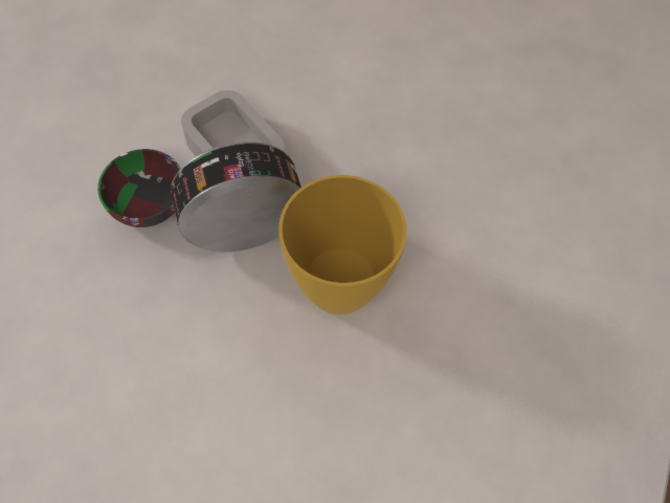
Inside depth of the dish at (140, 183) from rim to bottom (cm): 2.1
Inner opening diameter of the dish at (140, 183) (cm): 5.7
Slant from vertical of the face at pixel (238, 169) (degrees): 87
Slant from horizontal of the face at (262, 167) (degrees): 25
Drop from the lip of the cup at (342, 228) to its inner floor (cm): 6.9
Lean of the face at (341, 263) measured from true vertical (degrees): 90
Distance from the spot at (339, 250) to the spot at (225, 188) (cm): 10.3
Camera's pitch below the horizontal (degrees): 62
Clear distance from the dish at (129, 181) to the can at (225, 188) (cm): 0.9
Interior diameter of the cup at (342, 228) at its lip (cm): 7.3
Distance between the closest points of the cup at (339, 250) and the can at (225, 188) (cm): 0.8
